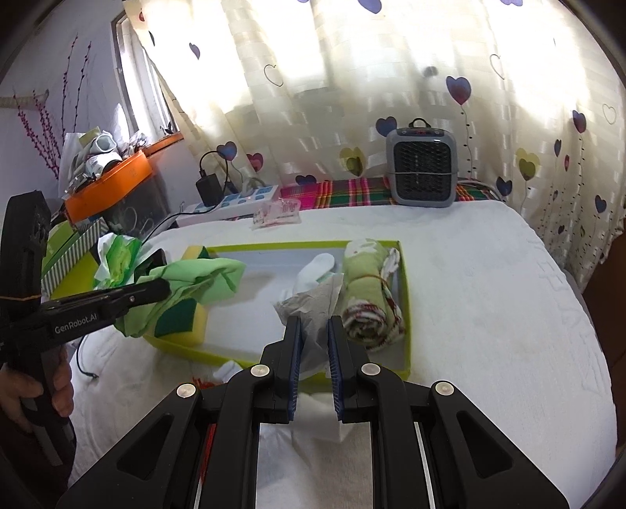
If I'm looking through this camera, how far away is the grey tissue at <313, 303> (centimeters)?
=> 12.5
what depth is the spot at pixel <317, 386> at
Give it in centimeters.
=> 17.0
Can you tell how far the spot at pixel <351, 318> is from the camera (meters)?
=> 0.172
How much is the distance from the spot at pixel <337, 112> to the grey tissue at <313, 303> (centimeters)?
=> 43.2
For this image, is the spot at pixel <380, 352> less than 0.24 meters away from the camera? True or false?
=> true
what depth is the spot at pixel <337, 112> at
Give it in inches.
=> 16.2
